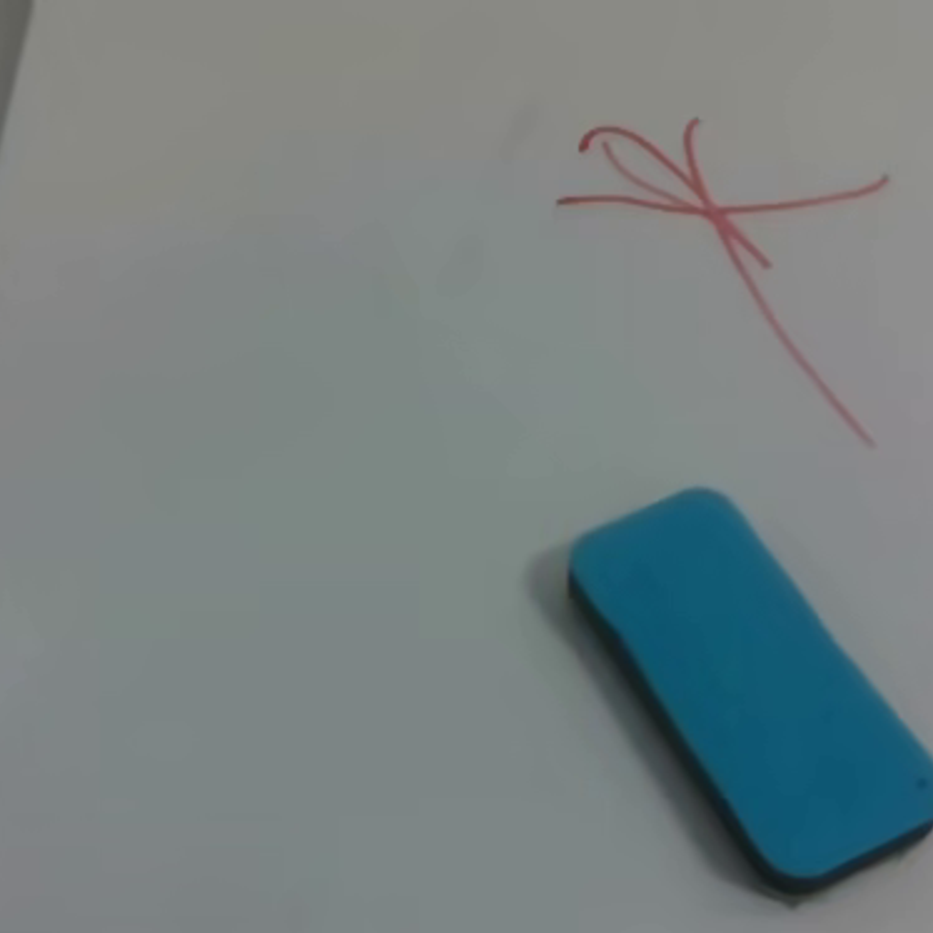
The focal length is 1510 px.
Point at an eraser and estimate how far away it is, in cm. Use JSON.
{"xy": [759, 687], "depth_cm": 37.0}
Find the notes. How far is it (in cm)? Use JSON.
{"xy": [719, 213], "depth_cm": 45.1}
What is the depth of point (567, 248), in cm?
44.9
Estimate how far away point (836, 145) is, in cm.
46.0
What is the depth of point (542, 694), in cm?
38.9
